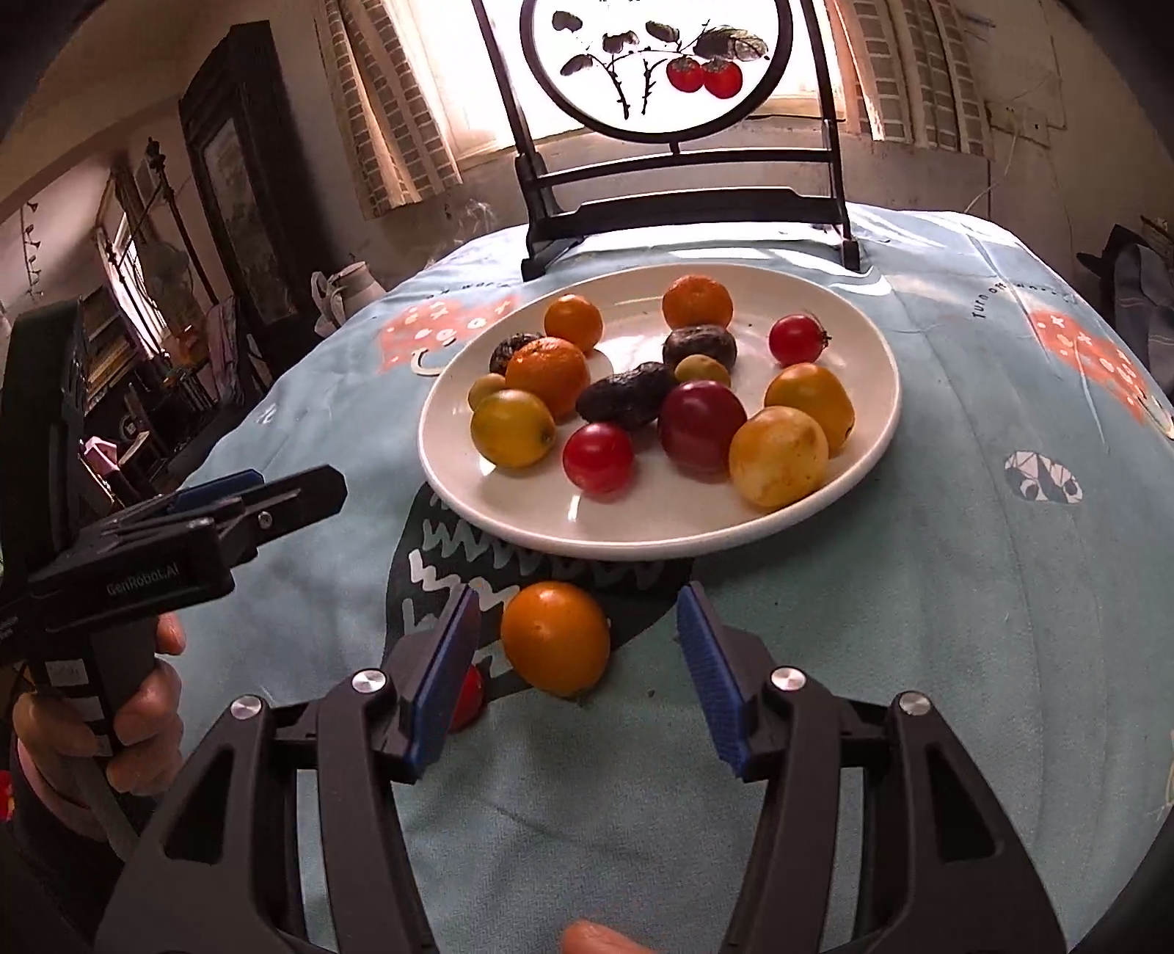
depth at the red tomato at pixel (x=596, y=455):
18.3 cm.
deeper object, the orange fruit at pixel (x=556, y=641) vs the white plate:
The white plate.
grip width for the red tomato at pixel (x=596, y=455):
3.0 cm.
